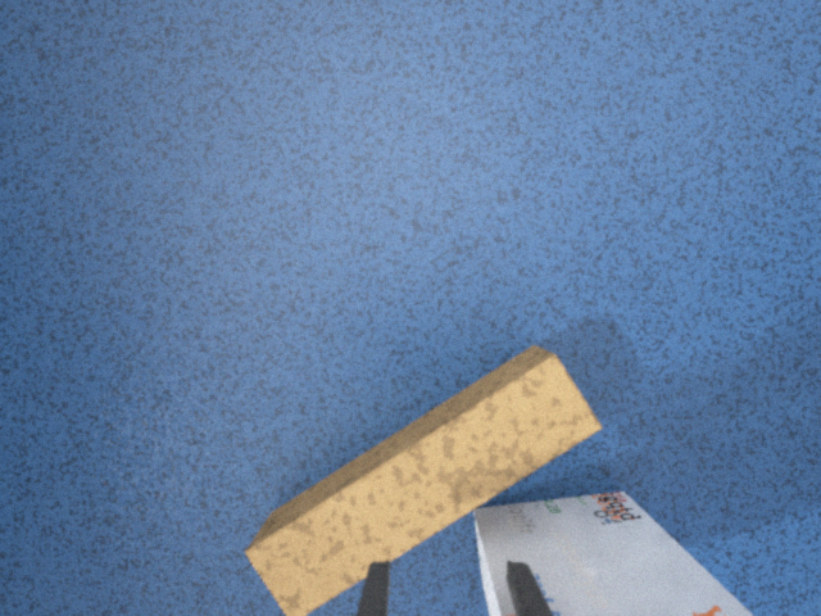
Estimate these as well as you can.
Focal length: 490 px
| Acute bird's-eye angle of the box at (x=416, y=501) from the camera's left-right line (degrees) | 33 |
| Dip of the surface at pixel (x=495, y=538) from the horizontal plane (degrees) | 90 |
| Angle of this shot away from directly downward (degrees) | 2 |
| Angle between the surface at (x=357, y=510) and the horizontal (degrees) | 0 |
